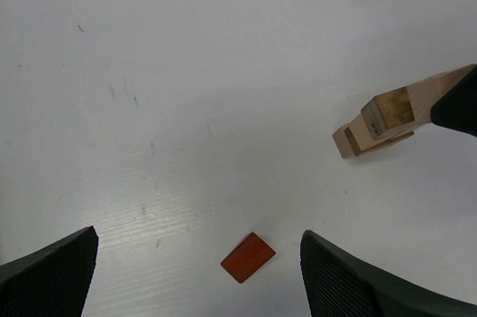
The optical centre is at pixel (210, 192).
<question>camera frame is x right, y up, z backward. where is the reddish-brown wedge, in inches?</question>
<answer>(1.4, -2.5, -13.4)</answer>
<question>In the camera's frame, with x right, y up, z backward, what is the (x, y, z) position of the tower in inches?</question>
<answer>(5.5, 2.3, -11.5)</answer>
